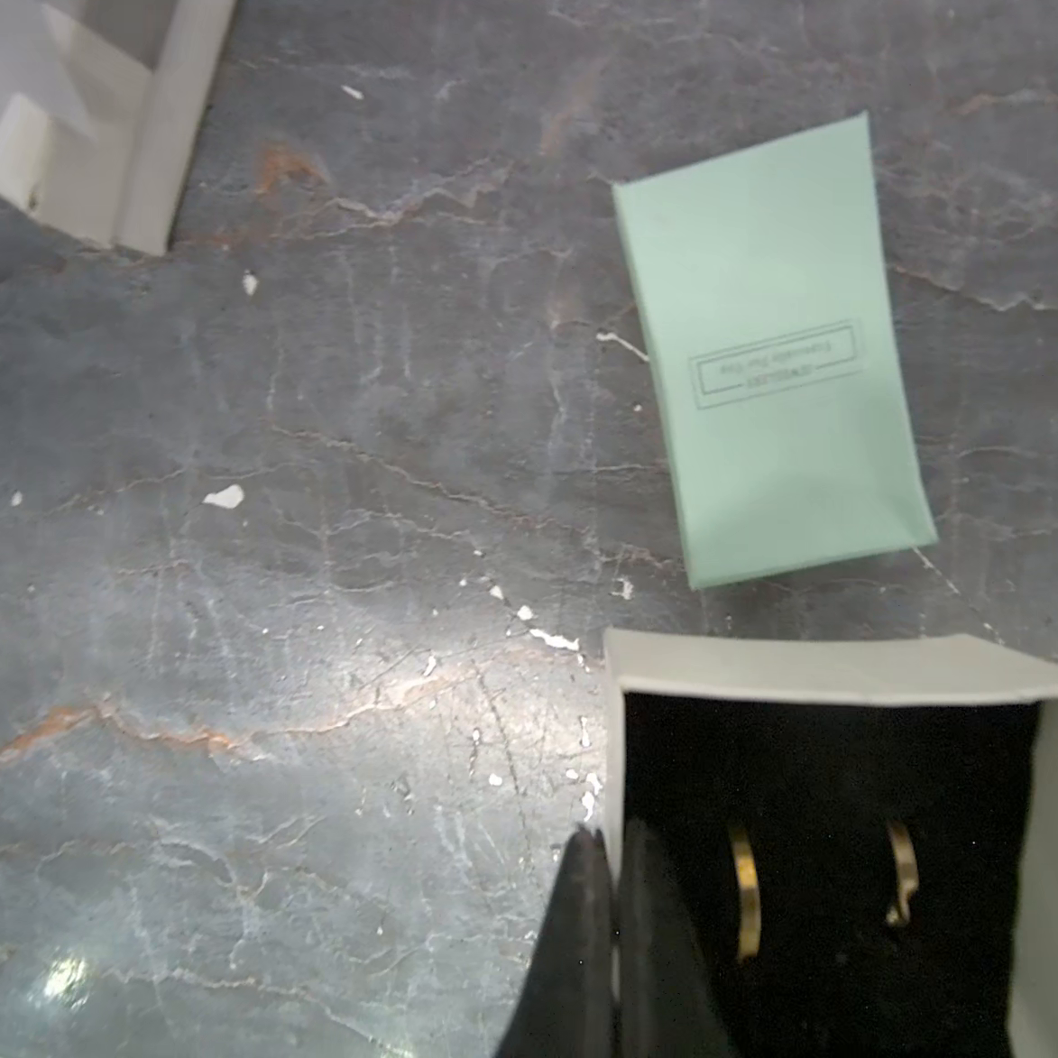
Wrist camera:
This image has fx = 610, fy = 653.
Looking at the picture, what's the actual width of the mint-green card?
A) 4.8 cm B) 2.4 cm
A
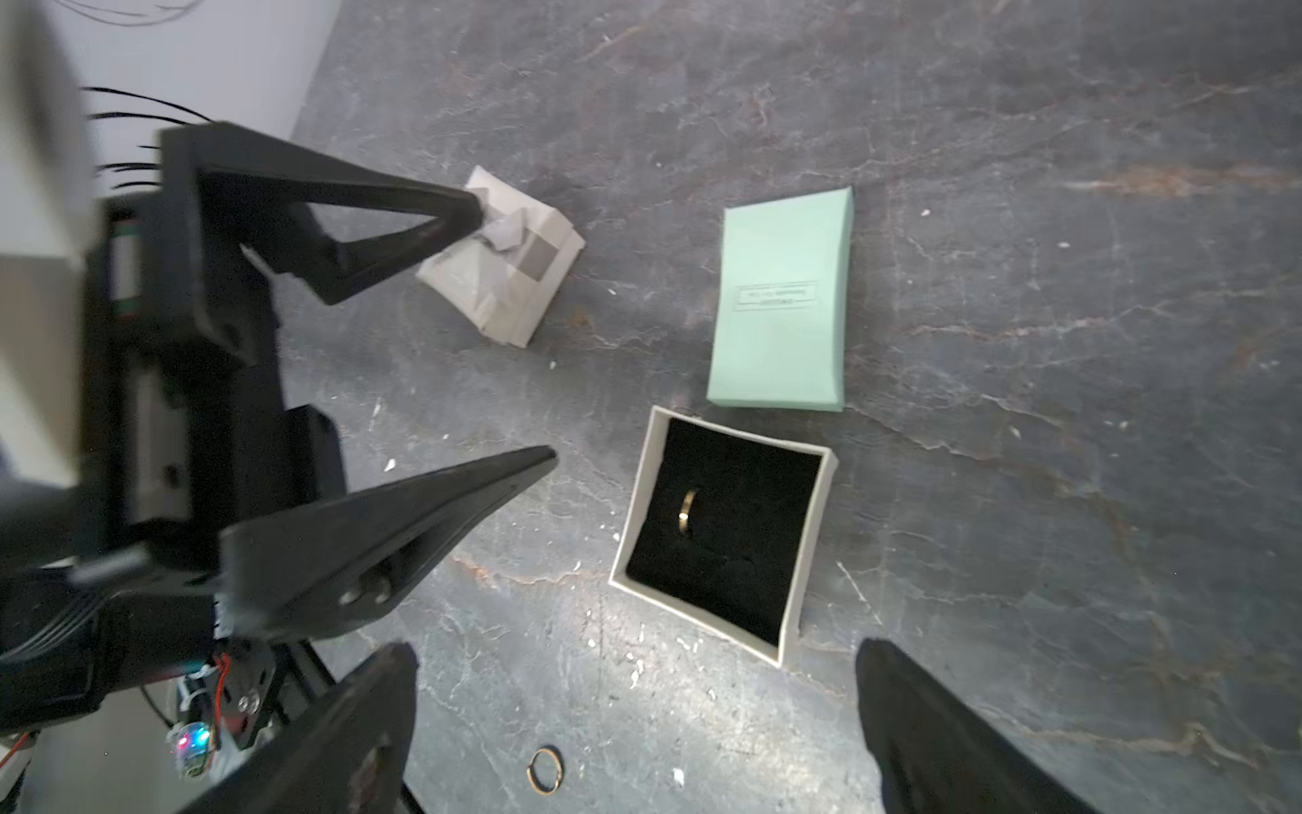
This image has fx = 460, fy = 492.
Looking at the picture, what's the actual width of the lift-off lid box near (809,535)?
A) 4.8 cm B) 7.5 cm
B
